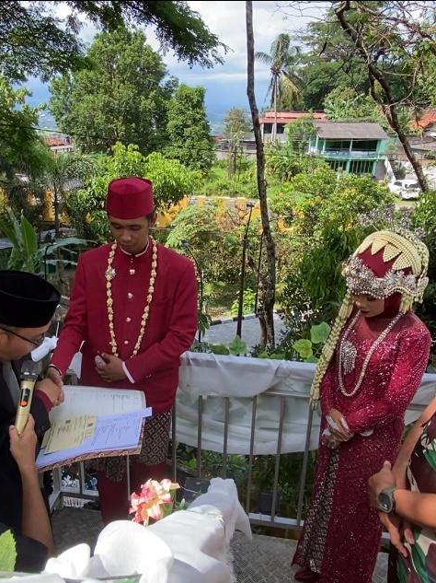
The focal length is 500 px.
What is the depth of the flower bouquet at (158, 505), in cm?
122.8
